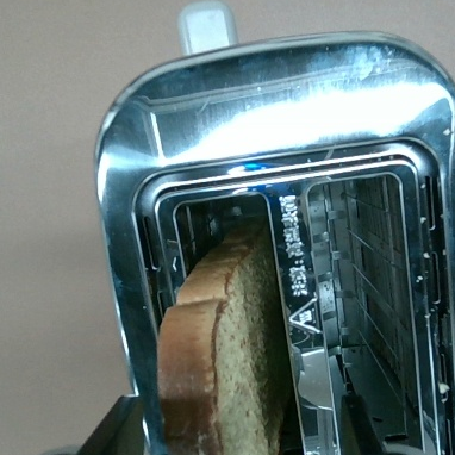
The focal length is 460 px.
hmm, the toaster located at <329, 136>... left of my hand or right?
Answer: right
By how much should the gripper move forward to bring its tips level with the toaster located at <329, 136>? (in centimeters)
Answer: 1.8
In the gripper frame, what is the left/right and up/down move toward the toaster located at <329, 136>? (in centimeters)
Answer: right by 3.2 / up by 10.0
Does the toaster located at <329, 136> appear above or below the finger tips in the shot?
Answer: above
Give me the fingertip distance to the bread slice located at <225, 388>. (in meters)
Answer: 0.014
